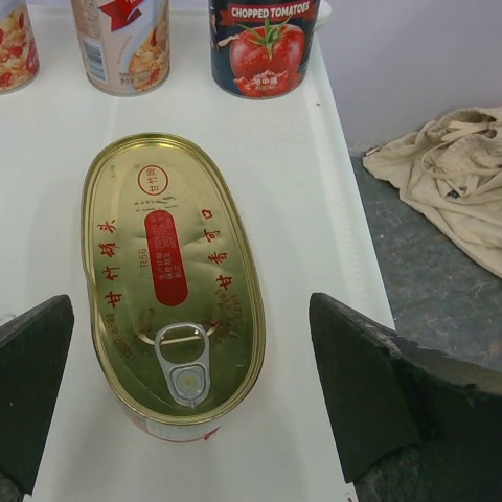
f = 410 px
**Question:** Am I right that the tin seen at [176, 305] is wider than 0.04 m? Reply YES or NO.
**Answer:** YES.

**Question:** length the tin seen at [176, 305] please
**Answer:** 0.150 m or so.

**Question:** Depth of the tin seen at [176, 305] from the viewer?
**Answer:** Its depth is about 0.166 m.

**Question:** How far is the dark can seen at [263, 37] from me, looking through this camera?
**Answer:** The depth is 0.253 m.

